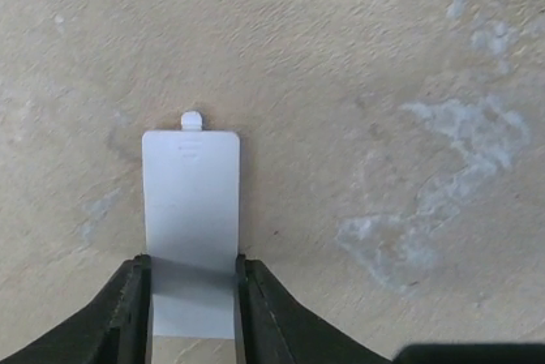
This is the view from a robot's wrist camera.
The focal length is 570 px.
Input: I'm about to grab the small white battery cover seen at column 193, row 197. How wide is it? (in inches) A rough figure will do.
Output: 1in
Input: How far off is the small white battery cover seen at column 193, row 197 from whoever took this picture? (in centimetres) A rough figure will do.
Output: 15cm
